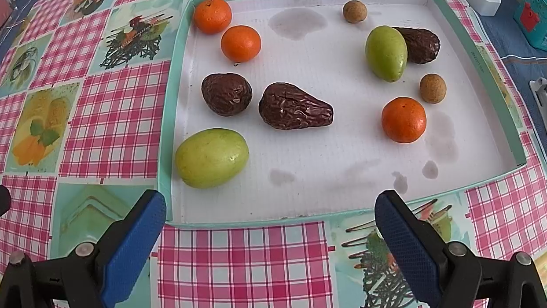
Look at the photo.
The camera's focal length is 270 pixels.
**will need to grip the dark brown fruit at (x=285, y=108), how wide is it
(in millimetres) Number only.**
31

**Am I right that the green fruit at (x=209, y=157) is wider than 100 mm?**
no

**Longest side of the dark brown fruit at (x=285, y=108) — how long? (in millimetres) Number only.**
48

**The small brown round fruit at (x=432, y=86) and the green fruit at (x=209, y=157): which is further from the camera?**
small brown round fruit

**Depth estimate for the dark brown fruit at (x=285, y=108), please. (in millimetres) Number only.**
188

